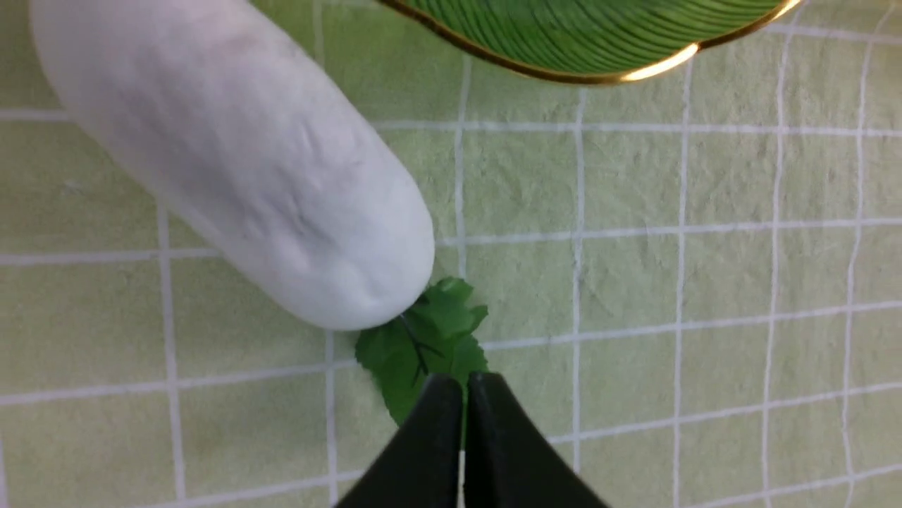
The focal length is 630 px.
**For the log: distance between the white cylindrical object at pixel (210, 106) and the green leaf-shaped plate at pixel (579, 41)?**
roughly 0.116 m

